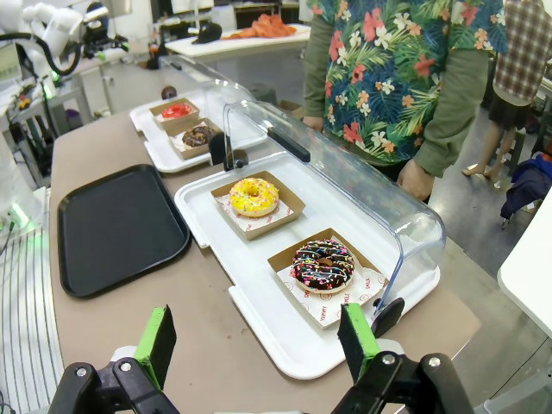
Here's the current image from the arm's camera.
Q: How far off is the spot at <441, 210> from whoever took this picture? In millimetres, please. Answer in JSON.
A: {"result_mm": 1795}
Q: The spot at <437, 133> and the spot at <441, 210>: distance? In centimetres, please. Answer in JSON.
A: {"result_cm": 138.7}
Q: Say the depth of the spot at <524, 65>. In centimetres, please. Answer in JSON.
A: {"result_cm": 126.2}
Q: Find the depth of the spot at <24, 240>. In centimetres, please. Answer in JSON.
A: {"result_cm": 73.8}
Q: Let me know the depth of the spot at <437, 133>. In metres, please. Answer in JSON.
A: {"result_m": 0.603}
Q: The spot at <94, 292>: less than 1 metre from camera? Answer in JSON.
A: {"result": true}
